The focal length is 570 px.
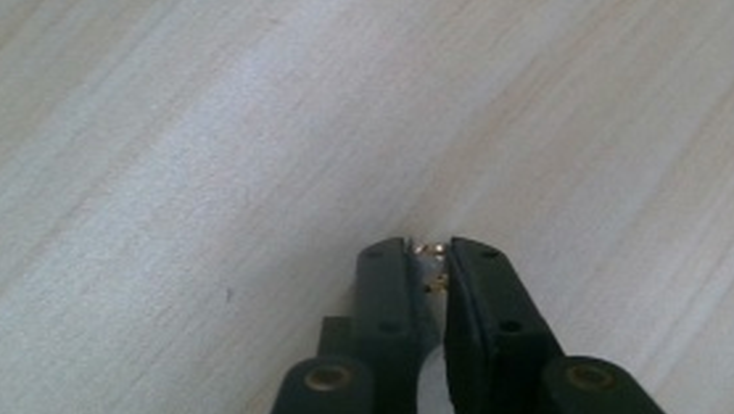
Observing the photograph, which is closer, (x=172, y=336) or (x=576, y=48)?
(x=172, y=336)

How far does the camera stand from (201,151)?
0.355 feet

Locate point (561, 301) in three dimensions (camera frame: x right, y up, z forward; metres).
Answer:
(0.040, -0.020, 0.117)

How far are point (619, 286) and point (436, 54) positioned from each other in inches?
2.45

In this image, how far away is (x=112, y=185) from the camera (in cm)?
10.4

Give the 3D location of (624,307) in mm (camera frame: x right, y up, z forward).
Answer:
(55, -21, 120)

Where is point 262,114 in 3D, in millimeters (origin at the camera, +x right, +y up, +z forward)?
(-20, 18, 112)

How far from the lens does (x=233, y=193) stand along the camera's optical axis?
10.8cm

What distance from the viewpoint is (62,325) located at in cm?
9.9

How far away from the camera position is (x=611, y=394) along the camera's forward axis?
6.5 cm

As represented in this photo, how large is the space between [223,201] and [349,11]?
46 mm

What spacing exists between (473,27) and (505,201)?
0.122ft

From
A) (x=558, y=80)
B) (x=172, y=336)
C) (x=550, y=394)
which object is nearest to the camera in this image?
(x=550, y=394)

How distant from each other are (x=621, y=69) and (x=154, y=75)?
0.10 meters

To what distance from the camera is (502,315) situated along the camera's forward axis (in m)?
0.08

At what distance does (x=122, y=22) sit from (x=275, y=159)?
0.124ft

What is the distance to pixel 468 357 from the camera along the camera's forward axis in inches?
3.08

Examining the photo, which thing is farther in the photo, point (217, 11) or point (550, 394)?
point (217, 11)

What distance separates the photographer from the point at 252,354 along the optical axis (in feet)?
0.34

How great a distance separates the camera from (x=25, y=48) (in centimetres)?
10.5

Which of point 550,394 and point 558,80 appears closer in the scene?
point 550,394

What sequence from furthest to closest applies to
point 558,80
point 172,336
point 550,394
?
point 558,80 > point 172,336 > point 550,394
